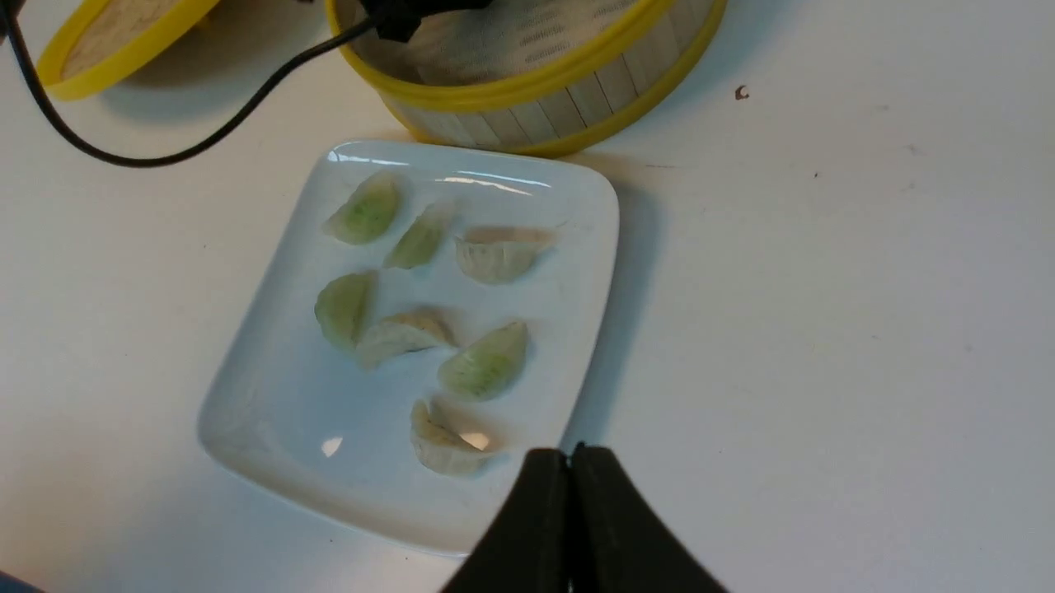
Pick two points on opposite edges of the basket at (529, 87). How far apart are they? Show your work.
True span ≈ 19.6 cm
Endpoints: (363, 78), (682, 78)
Span in pixels = 682 - 363 = 319 px
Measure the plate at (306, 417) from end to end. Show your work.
True span ≈ 24.0 cm
Endpoints: (336, 519), (506, 154)
Span in pixels = sqrt((506 - 336)^2 + (519 - 154)^2) = 403 px
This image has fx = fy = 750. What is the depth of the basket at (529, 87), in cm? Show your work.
Depth = focal length * true span / span in pixels = 750 * 19.6 / 319 = 46.1 cm
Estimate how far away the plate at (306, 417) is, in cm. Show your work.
Depth = focal length * true span / span in pixels = 750 * 24.0 / 403 = 44.7 cm
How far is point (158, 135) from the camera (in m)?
0.625
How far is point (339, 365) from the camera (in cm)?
46.9
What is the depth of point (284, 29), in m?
0.614
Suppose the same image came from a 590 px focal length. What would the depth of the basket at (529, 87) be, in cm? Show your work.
Depth = focal length * true span / span in pixels = 590 * 19.6 / 319 = 36.3 cm
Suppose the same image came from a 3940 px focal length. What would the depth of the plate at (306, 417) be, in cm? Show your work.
Depth = focal length * true span / span in pixels = 3940 * 24.0 / 403 = 234.6 cm
